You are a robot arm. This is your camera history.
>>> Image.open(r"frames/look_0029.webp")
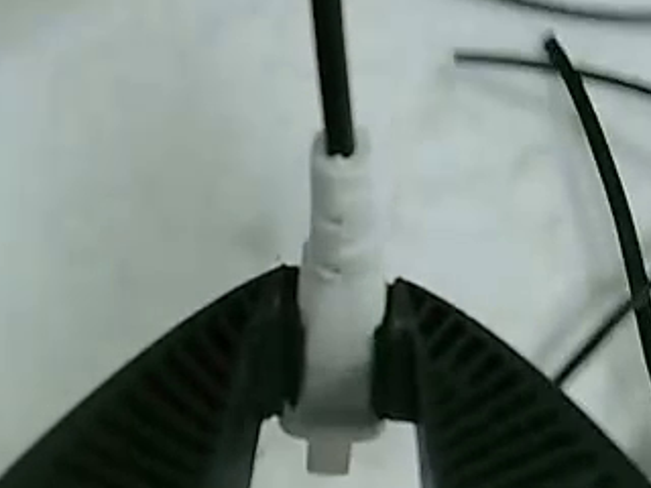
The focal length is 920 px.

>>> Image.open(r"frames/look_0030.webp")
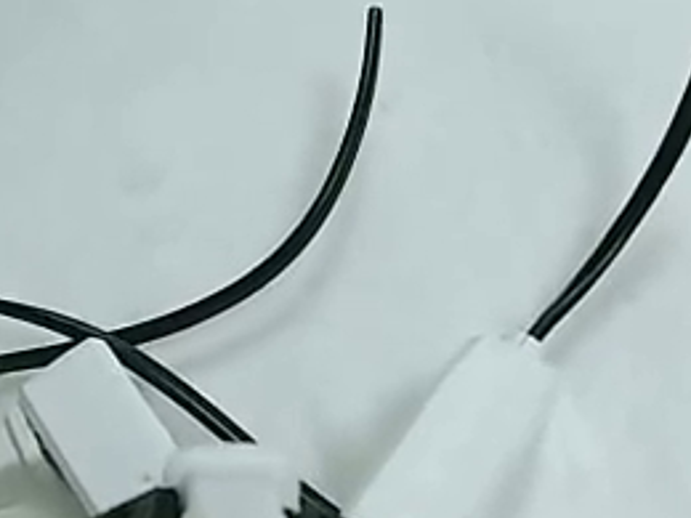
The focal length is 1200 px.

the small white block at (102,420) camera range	218 millimetres
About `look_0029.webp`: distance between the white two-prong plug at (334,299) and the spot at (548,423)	37 millimetres
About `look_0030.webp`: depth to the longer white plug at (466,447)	217 millimetres
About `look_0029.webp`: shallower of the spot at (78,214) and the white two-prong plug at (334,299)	the white two-prong plug at (334,299)
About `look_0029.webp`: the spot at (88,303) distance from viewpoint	265 millimetres
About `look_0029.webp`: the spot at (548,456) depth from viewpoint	98 millimetres
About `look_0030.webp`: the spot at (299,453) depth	242 millimetres
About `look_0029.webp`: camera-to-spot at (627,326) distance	261 millimetres
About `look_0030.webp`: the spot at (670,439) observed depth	229 millimetres
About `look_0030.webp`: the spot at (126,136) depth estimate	302 millimetres
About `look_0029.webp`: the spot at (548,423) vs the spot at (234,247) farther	the spot at (234,247)
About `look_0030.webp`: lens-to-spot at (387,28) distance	303 millimetres
